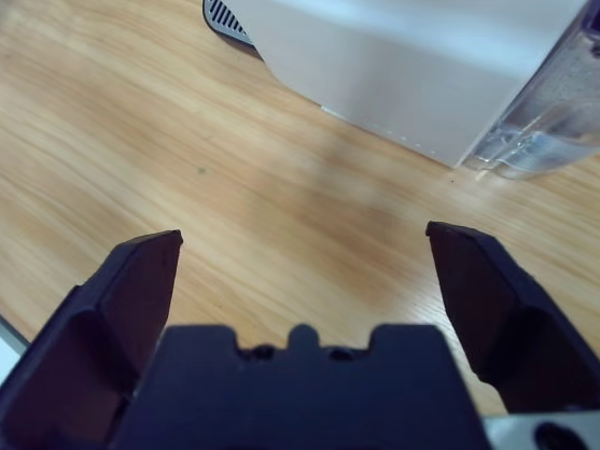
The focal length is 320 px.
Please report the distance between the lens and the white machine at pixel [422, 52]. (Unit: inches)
5.7 in
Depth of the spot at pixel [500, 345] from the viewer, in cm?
8.0 cm
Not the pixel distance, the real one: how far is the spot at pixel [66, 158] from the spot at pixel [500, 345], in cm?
43.9 cm
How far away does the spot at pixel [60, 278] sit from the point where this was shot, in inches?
14.1 in
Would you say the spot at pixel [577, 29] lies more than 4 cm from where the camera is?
yes
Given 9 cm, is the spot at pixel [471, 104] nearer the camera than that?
no
